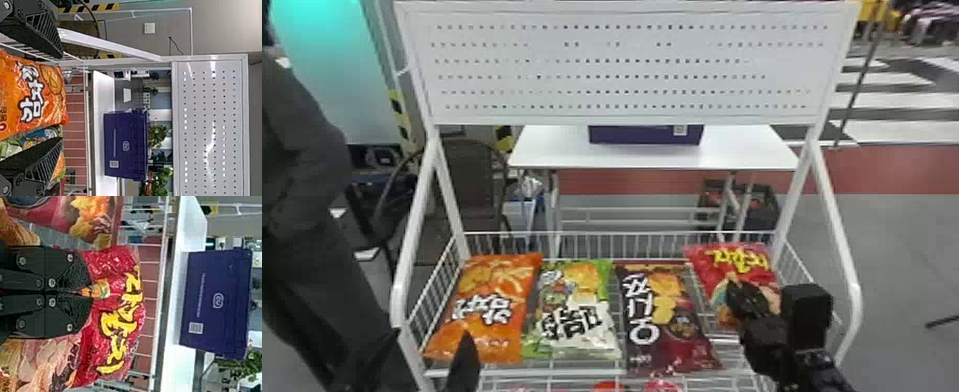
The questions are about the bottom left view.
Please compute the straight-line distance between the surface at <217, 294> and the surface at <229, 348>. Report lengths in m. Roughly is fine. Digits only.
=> 0.26
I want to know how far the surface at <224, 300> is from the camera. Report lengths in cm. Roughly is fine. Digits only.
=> 106
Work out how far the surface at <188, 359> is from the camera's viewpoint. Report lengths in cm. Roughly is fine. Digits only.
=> 136
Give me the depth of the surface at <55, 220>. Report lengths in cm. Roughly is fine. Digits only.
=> 25
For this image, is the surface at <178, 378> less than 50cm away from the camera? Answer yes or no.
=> No.
